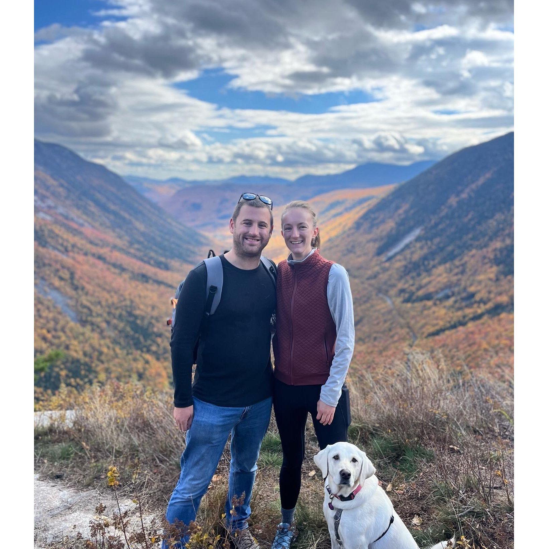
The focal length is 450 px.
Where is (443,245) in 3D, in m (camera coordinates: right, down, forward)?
(27.20, -4.68, 73.20)

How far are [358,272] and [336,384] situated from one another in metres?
73.5

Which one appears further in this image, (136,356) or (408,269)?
(408,269)

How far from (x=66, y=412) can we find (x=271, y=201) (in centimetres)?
438

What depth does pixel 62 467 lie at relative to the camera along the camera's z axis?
13.8 ft

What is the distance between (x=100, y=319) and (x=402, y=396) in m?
67.7

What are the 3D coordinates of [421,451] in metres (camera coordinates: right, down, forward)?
(1.18, 1.42, 3.62)

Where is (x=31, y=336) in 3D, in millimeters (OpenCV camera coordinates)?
(-1288, 328, 2406)

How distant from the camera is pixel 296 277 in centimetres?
239

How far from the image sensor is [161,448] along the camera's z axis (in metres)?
4.12

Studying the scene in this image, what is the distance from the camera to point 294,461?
2.44 metres

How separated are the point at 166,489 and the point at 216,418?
5.54 feet

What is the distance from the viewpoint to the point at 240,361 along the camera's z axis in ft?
7.74

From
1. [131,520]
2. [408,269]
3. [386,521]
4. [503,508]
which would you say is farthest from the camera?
[408,269]

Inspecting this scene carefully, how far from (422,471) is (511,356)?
1163cm

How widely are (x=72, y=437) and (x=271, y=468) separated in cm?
231

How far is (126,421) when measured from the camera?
459cm

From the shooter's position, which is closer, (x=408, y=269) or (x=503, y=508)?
(x=503, y=508)

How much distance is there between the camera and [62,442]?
184 inches

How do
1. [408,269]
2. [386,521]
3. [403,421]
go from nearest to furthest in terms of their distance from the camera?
[386,521] < [403,421] < [408,269]

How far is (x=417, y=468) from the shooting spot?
135 inches

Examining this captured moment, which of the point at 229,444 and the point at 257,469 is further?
the point at 229,444

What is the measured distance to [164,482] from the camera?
3718mm
